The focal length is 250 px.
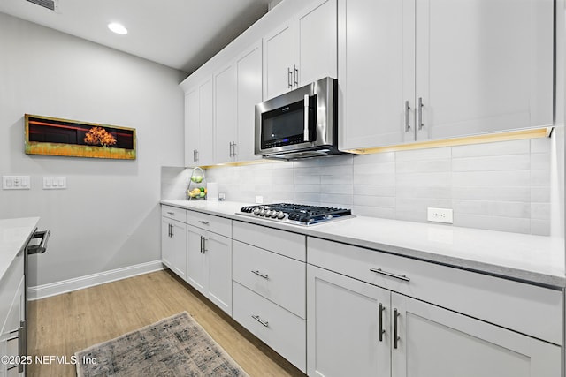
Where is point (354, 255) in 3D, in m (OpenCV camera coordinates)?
(0.33, 0.31, 1.18)

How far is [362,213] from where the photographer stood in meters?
1.87

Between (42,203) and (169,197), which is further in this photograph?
(169,197)

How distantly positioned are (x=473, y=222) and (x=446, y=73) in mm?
791

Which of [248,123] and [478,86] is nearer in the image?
[478,86]

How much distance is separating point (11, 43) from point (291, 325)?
3570 mm

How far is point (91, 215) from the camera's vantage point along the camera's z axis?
288 cm

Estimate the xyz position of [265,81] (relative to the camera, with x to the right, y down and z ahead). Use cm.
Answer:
(-15, -92, 219)

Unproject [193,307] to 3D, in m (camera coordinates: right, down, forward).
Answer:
(-0.85, 1.13, 2.39)

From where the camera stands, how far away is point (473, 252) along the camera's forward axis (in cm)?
91

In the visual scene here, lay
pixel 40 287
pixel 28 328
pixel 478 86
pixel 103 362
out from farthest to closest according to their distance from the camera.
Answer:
pixel 40 287
pixel 28 328
pixel 103 362
pixel 478 86

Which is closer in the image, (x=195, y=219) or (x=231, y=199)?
(x=195, y=219)

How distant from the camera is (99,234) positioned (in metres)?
2.94

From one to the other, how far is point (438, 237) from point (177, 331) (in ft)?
6.45

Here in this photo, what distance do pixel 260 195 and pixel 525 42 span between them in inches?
88.7

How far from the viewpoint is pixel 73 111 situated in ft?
9.05

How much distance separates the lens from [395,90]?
1.36 m

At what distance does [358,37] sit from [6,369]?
217 cm

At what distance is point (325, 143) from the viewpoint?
164 centimetres

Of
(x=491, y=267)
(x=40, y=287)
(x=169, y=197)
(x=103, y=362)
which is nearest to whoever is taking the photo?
(x=491, y=267)

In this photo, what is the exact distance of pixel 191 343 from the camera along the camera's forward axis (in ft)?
6.04

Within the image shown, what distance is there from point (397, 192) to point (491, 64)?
2.73 feet

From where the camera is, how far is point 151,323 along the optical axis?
2115mm
